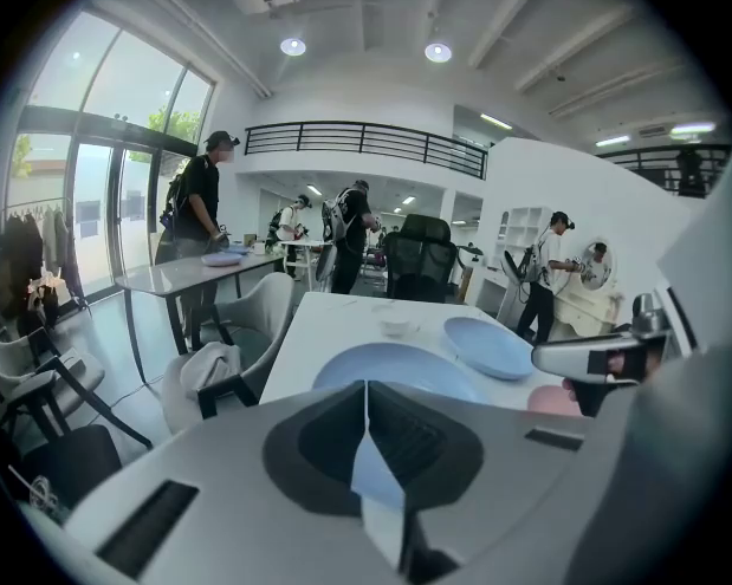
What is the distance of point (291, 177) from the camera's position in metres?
4.468

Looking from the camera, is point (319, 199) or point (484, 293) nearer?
point (484, 293)

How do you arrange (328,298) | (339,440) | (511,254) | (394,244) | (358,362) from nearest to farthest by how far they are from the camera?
(339,440) → (358,362) → (328,298) → (394,244) → (511,254)

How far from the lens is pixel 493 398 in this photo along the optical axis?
245 mm

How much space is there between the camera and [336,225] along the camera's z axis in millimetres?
1621

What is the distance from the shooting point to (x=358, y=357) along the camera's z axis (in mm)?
287

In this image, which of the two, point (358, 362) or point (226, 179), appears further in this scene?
point (226, 179)

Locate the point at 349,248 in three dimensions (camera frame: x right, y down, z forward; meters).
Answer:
(-0.161, -0.428, 1.702)

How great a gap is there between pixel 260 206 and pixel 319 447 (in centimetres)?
661.7

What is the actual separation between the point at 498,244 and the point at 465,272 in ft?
2.657

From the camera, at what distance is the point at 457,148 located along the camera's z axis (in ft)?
10.980

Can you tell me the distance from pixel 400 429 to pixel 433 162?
488.0cm

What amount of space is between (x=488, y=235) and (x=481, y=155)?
87.86 inches

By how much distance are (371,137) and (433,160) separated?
1526 mm

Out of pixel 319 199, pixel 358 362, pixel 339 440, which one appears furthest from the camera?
pixel 319 199

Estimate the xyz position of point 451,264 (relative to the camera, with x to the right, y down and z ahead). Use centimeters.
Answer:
(60.0, -20.1, 118.5)

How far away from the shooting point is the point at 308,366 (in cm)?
27.2

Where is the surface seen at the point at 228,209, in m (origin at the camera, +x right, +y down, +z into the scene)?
(-3.486, -2.130, 3.628)

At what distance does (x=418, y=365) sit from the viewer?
305 mm

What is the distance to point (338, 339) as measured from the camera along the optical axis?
360 millimetres

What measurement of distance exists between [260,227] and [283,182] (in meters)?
1.651

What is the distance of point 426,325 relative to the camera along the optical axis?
1.598 ft

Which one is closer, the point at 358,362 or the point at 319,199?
the point at 358,362
